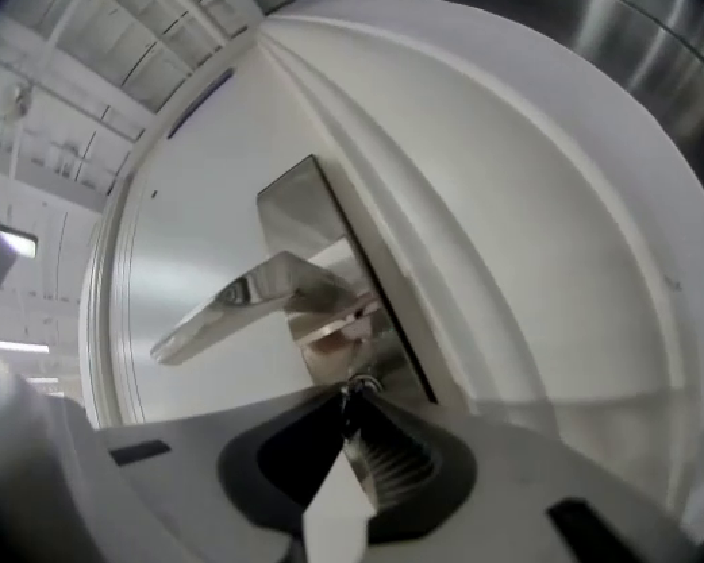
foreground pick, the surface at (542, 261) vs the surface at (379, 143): the surface at (542, 261)
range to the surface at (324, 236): 14.6 centimetres
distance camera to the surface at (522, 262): 6.9 centimetres
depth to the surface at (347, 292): 12.3 centimetres
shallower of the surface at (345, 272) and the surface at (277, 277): the surface at (277, 277)
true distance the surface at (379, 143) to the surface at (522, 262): 10.2 centimetres
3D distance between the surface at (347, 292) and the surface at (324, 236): 4.8 centimetres
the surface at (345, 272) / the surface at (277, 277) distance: 5.2 centimetres
